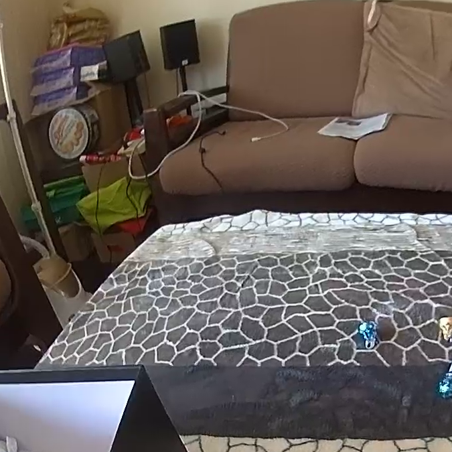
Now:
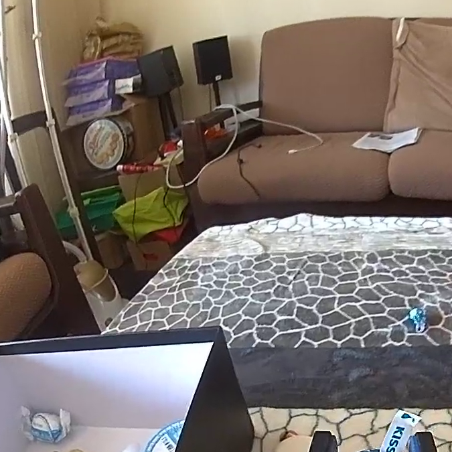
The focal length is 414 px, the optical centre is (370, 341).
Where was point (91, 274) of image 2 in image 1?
[54, 269]
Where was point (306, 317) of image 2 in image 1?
[251, 331]
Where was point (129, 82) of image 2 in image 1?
[94, 69]
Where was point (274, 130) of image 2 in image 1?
[240, 117]
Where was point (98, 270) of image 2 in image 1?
[61, 265]
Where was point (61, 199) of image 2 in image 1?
[24, 193]
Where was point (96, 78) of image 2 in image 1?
[61, 65]
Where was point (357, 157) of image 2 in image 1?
[323, 144]
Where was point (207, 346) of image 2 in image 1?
[130, 382]
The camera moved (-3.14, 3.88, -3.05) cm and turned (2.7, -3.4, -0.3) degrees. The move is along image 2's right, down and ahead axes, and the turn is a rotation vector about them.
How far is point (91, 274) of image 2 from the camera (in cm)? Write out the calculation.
Match in image 1: (54, 269)
Lens distortion: too large to triangulate
Estimated depth ≈ 112.8 cm
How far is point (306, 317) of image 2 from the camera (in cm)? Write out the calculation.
Match in image 1: (251, 331)
Lens distortion: small
With the camera's turn undone = (251, 331) rotated by (-2.7, 3.4, 0.3) degrees = (277, 350)
Parallax in y = 350 − 317 = 33 px
Pixels from centre = 350 − 341 = 9 px
Depth = (focal length × move down − pixels from centre × move ahead) ÷ parallax = (414 × 3.88 − 9 × (-3.05)) ÷ 33 = (1606.32 − (-27.45)) ÷ 33 = 1633.77 ÷ 33 = 49.5 cm
